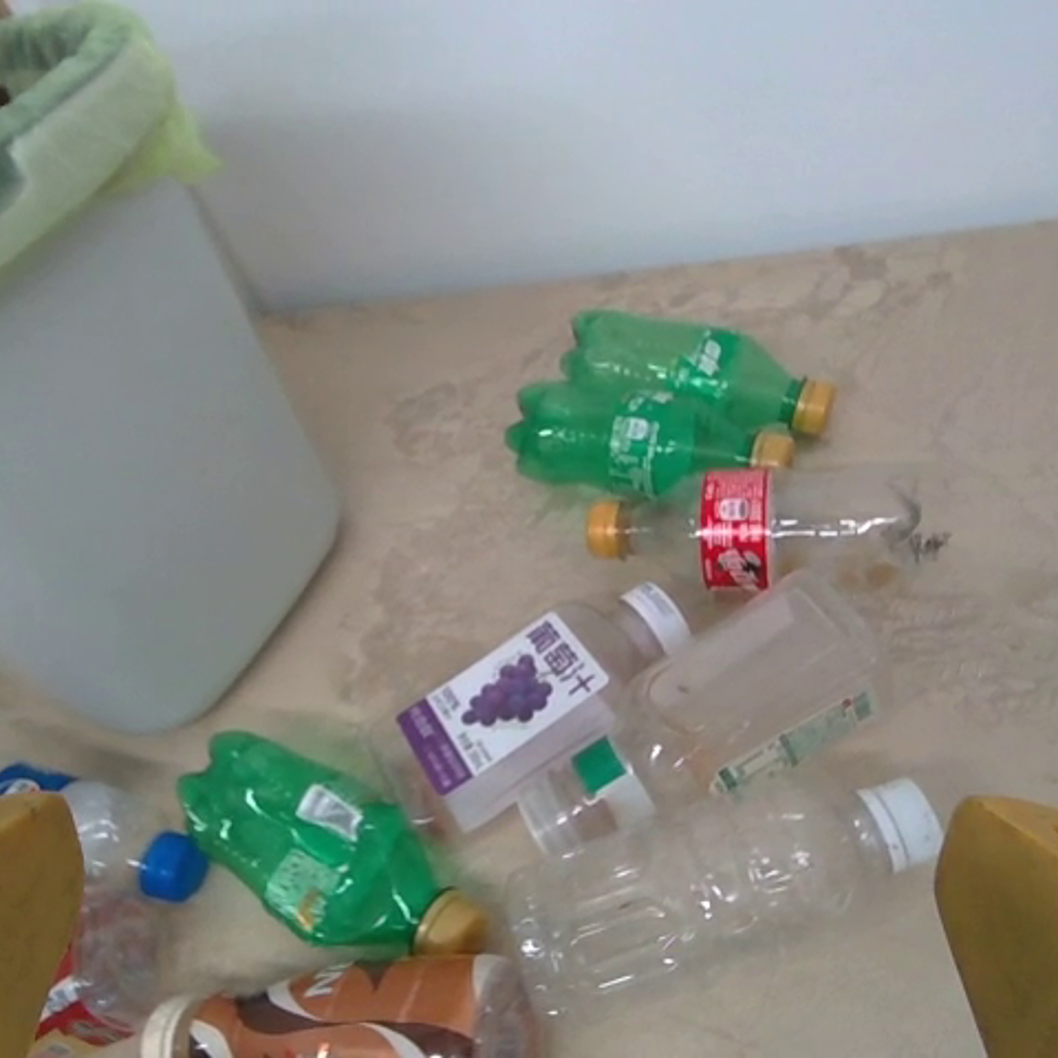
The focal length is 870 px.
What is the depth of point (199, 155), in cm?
39.4
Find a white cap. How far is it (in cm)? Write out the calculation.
Location: (911, 827)
Edges: (881, 832), (931, 808)
Size in pixels = sqrt((931 - 881)^2 + (832 - 808)^2) = 55 px
Physical size ≈ 2.1 cm
Depth = focal length * physical size / size in pixels = 870 * 2.1 / 55 = 33.2 cm
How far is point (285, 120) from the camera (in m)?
0.66
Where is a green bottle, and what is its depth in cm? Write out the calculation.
Location: (715, 364)
Edges: (575, 336), (832, 401)
Size in pixels = sqrt((832 - 575)^2 + (401 - 336)^2) = 265 px
Physical size ≈ 15.6 cm
Depth = focal length * physical size / size in pixels = 870 * 15.6 / 265 = 51.2 cm
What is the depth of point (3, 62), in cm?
42.2
